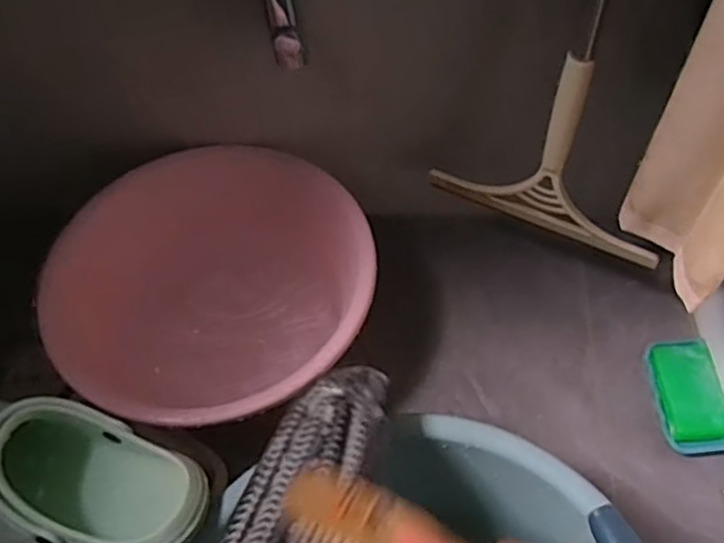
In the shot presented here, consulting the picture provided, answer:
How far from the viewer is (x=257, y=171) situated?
29.98 inches

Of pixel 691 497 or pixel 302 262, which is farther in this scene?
pixel 302 262

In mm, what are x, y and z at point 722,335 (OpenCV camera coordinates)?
(373, 66, 645)

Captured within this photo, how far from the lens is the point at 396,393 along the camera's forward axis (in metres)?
0.703

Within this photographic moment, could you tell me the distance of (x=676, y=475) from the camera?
0.631 m

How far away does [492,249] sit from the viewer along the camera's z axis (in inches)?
31.51

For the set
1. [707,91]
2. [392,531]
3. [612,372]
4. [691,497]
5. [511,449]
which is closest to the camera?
[392,531]

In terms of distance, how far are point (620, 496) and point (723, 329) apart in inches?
7.92

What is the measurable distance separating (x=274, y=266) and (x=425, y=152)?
0.208 metres

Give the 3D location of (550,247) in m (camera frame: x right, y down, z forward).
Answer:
(0.233, -0.030, 0.805)

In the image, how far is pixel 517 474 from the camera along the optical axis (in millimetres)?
508

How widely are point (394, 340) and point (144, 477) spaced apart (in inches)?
12.16

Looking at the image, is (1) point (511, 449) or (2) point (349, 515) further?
(1) point (511, 449)

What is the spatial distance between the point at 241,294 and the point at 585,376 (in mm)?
387

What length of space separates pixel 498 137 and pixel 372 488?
1.312 feet

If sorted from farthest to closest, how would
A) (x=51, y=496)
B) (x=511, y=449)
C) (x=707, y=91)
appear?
1. (x=51, y=496)
2. (x=511, y=449)
3. (x=707, y=91)

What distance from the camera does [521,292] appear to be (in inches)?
30.55

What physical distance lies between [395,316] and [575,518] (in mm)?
323

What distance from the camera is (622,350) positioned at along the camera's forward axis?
706mm

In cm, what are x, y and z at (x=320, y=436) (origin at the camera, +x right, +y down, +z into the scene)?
(-2.8, 11.8, 48.5)

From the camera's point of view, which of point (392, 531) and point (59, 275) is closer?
point (392, 531)

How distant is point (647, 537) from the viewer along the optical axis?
613 mm

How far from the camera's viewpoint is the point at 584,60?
51.3 cm
